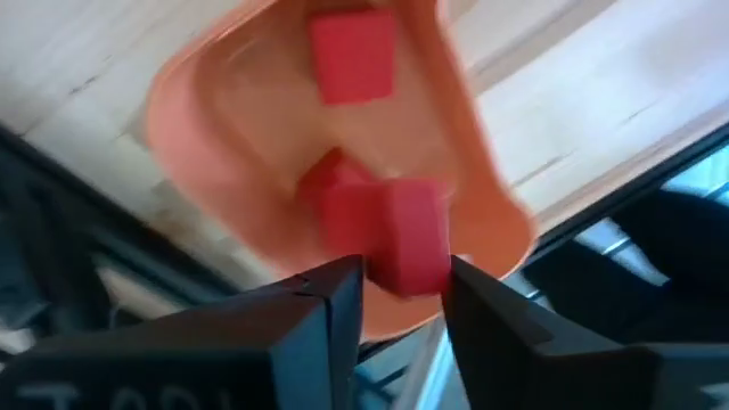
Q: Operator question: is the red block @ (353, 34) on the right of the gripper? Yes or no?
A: no
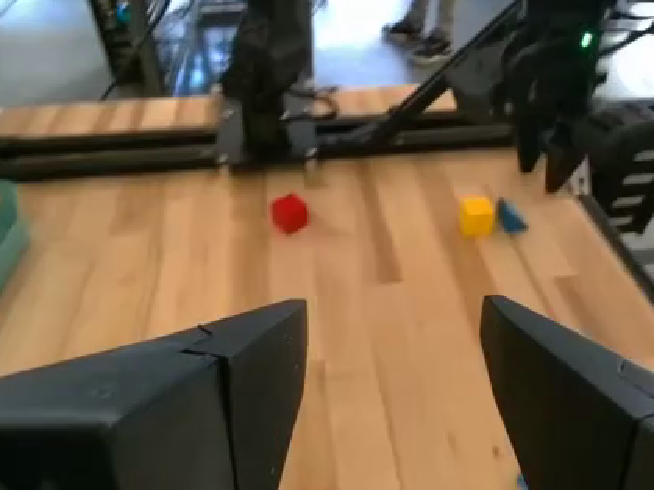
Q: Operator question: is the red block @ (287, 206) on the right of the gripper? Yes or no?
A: no
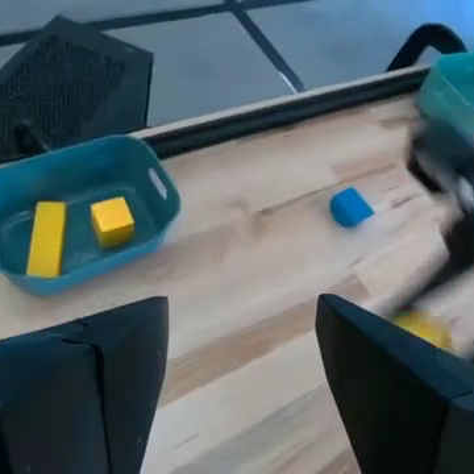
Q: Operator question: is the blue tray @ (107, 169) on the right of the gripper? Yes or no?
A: no
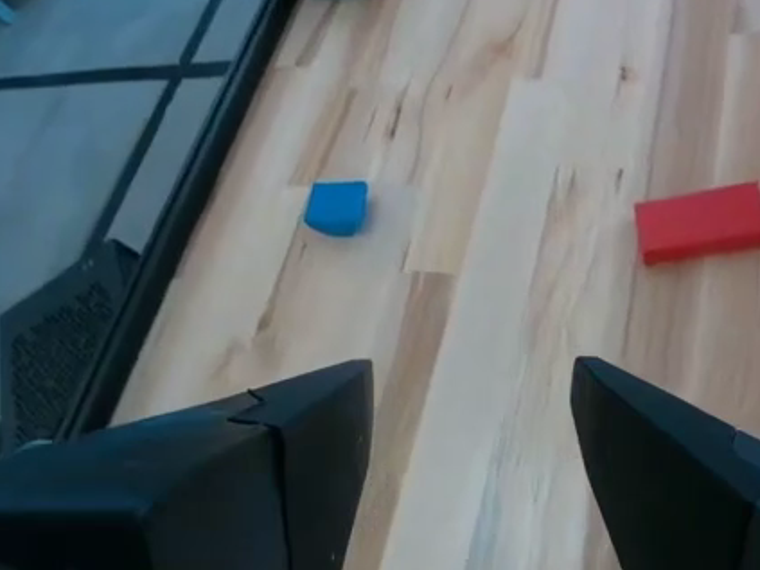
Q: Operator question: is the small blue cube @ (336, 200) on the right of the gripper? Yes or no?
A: no
